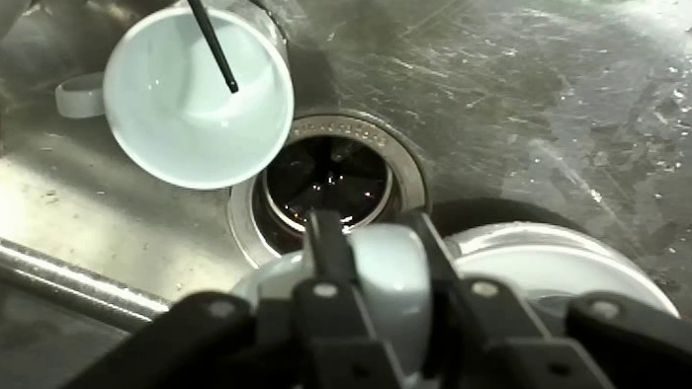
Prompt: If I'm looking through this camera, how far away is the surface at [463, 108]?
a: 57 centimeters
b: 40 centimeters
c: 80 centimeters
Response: b: 40 centimeters

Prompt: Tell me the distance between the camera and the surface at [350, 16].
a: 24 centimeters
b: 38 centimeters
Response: b: 38 centimeters

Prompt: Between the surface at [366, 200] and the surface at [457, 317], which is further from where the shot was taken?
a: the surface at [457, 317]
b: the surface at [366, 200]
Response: b: the surface at [366, 200]

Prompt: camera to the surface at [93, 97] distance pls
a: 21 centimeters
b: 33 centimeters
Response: b: 33 centimeters

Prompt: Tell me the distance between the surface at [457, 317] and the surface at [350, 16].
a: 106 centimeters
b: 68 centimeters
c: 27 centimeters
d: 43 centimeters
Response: c: 27 centimeters

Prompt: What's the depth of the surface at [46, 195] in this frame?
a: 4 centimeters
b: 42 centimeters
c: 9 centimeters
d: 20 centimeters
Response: b: 42 centimeters

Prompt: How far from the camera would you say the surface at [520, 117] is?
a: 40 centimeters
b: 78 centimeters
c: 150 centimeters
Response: a: 40 centimeters

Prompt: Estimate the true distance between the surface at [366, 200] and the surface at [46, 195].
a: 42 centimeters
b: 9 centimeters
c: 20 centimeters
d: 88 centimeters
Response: c: 20 centimeters

